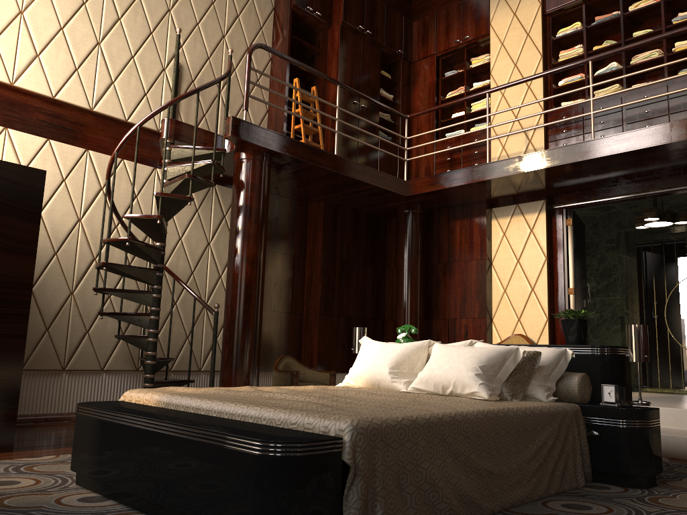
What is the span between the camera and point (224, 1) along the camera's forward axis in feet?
19.6

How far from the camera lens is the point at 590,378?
10.3 ft

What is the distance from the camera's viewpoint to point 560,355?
3.04m

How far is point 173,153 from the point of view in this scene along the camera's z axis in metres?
4.72

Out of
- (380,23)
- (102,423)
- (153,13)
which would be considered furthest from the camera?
(380,23)

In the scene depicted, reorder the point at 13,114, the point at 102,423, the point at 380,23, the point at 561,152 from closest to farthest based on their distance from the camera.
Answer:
the point at 102,423
the point at 13,114
the point at 561,152
the point at 380,23

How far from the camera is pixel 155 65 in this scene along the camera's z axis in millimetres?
5351

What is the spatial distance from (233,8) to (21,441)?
4.49 metres

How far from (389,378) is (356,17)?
4900mm

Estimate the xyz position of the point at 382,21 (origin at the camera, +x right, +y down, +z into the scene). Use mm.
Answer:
(456, -2794, 7029)

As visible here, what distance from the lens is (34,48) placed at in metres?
4.61

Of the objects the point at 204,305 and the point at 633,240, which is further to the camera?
the point at 633,240

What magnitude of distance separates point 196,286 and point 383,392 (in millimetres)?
3043

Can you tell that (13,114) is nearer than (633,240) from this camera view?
Yes

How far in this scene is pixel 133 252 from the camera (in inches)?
174

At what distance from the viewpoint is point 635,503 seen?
2423 millimetres

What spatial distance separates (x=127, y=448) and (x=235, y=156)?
3.21 m

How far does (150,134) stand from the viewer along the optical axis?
17.6 ft

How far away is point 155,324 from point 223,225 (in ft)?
4.90

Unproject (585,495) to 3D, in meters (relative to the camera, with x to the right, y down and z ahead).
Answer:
(1.03, 1.02, 2.54)

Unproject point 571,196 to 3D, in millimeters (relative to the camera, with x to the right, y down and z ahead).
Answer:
(2224, -599, 5810)

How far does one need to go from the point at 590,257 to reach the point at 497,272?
1.67 m

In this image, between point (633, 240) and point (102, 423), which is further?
point (633, 240)
